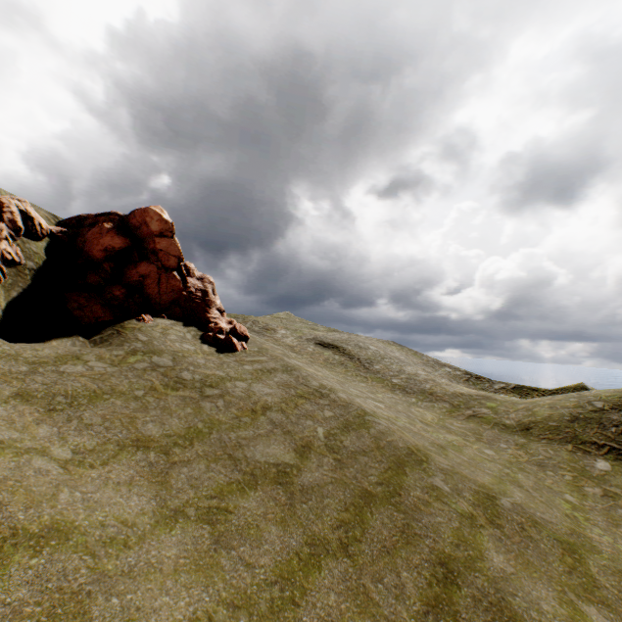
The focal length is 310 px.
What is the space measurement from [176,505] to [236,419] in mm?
5014

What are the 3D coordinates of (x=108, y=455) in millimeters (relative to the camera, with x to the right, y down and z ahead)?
(-6705, 4811, 10365)

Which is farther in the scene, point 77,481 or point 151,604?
point 77,481

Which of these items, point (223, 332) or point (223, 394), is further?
point (223, 332)

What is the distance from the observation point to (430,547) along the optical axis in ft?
34.7

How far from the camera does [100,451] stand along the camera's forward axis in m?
10.4

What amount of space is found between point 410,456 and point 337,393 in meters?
5.75

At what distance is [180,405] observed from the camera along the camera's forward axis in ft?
46.8

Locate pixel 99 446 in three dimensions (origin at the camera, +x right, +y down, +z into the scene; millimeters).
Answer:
(-7145, 4582, 10585)

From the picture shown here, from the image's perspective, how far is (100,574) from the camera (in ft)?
22.5

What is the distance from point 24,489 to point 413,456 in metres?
14.4

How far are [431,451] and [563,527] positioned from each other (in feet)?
19.5

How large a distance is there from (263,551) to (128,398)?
8461 mm

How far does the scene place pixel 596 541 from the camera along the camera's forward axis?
13.6m

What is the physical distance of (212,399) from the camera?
15.4m

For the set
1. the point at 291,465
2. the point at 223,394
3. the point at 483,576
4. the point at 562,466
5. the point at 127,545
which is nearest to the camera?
the point at 127,545

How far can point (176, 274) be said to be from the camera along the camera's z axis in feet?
77.6

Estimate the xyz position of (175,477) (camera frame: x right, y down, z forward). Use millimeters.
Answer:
(-4583, 5661, 10620)

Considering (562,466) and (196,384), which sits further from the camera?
(562,466)

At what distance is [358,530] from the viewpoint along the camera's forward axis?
35.1 ft

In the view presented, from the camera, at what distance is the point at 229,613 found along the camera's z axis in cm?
730

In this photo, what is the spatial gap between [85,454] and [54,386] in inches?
157

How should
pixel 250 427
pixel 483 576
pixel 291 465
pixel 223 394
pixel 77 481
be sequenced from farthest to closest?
pixel 223 394 → pixel 250 427 → pixel 291 465 → pixel 483 576 → pixel 77 481
